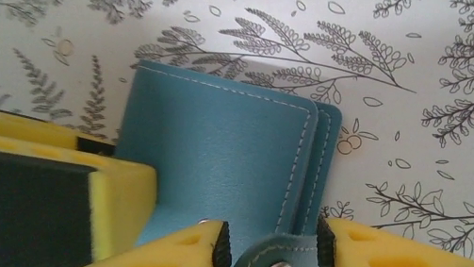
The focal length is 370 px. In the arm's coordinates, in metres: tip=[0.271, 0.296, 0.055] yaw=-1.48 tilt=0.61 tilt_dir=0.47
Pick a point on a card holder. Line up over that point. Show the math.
Card holder: at (240, 153)
Spot straight below the gripper: (280, 229)
Offset right in the picture ≈ -0.017 m
Offset up in the picture ≈ 0.021 m
Picture right, in the arm's axes = (cos(yaw), sin(yaw)) = (cos(-1.48), sin(-1.48)) = (0.091, -0.996)
Picture up, in the arm's axes = (-sin(yaw), cos(yaw)) = (0.996, 0.091)
Move = offset right · picture right + offset up · picture up = -0.017 · (0.091, -0.996) + 0.021 · (0.996, 0.091) = (0.019, 0.019) m
Goal = tip + move = (0.271, 0.296) + (0.019, 0.019) = (0.290, 0.315) m
Length of the move = √(0.019² + 0.019²) = 0.027 m
Lined up before moving (within 0.02 m)? 0.027 ≥ 0.02, so no
